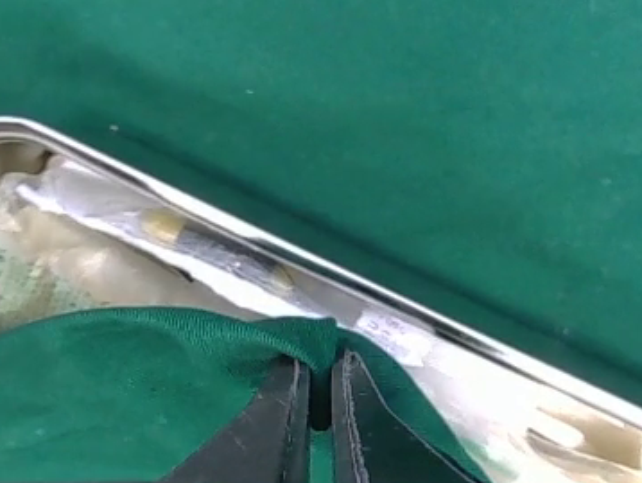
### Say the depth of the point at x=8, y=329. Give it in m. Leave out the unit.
0.203

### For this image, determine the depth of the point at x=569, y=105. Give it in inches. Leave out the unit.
7.3

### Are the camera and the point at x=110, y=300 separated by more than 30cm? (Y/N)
N.

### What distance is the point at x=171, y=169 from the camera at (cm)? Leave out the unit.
21.6

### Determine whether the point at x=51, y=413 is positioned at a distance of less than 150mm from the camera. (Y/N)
N.

